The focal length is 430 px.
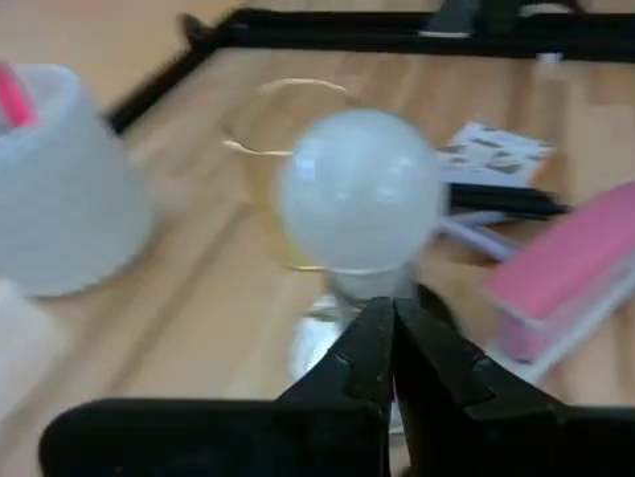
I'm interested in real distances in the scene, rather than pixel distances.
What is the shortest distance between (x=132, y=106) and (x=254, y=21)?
8.72 inches

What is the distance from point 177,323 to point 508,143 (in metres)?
0.291

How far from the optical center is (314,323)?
25.6 centimetres

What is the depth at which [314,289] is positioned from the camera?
0.936 ft

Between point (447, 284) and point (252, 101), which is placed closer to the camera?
point (447, 284)

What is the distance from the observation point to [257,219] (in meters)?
0.342

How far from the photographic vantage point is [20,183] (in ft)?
0.812

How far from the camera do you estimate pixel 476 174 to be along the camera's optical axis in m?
0.323

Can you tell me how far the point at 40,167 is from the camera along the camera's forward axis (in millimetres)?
250

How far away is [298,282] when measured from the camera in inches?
11.48

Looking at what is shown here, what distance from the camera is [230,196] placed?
1.199ft

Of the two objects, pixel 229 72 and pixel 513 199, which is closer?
pixel 513 199

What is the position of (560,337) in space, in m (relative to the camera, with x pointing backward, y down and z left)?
(-0.211, 0.050, -0.124)

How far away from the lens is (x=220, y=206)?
1.179 feet

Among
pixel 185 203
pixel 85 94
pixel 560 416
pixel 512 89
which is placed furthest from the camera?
pixel 512 89

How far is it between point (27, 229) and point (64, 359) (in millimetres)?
84

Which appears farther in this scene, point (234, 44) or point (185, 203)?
point (234, 44)

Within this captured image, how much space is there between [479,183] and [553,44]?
0.235m

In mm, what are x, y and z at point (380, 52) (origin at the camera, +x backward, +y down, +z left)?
(-508, -221, -75)

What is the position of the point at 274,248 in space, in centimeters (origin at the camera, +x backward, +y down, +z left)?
(-31.5, 0.7, 3.1)

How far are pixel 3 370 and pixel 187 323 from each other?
0.391ft

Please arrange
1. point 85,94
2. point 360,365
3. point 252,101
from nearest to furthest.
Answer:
point 360,365 → point 85,94 → point 252,101

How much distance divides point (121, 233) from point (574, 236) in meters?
0.282
